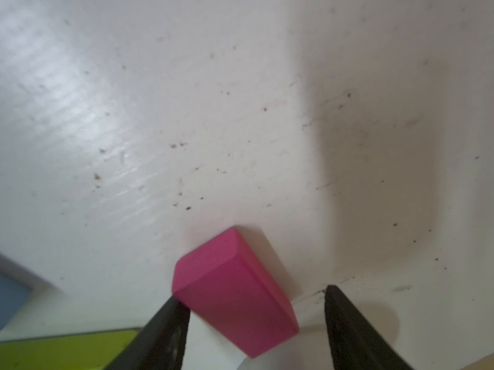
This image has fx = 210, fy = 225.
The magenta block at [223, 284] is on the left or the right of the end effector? Left.
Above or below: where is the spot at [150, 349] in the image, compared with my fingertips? Below.
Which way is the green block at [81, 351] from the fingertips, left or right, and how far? 7.4 cm to the left.
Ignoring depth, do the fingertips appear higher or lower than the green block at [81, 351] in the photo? Higher.
